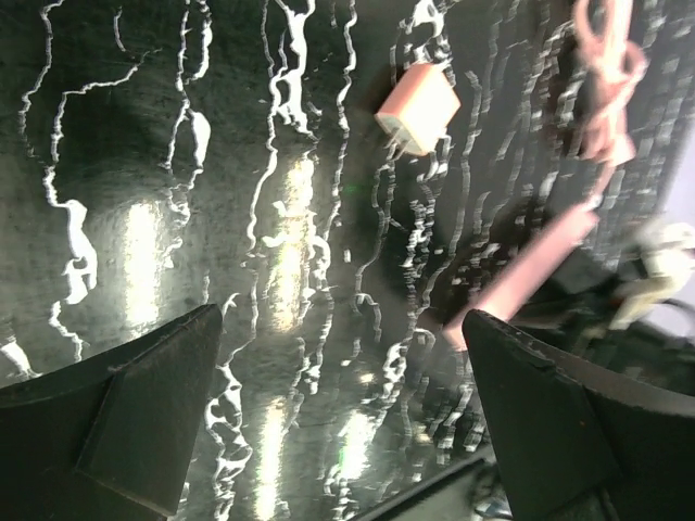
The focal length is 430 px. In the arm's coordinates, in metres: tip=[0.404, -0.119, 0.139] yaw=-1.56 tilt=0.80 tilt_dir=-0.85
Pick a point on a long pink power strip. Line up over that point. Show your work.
Long pink power strip: at (604, 53)
Going straight down, the gripper lands at: (209, 232)
Gap right in the picture ≈ 0.366 m
Gap up in the picture ≈ 0.114 m
Picture right, in the arm's axes = (cos(yaw), sin(yaw)) = (cos(-1.56), sin(-1.56)) = (0.011, -1.000)
Picture up, in the arm's axes = (-sin(yaw), cos(yaw)) = (1.000, 0.011)
Move = gap right × picture right + gap up × picture up = 0.366 × (0.011, -1.000) + 0.114 × (1.000, 0.011) = (0.118, -0.365) m
Goal = tip + move = (0.404, -0.119) + (0.118, -0.365) = (0.522, -0.484) m
Distance to move = √(0.118² + (-0.365)²) = 0.384 m
Lined up to begin with (within 0.02 m)? 0.384 ≥ 0.02, so no
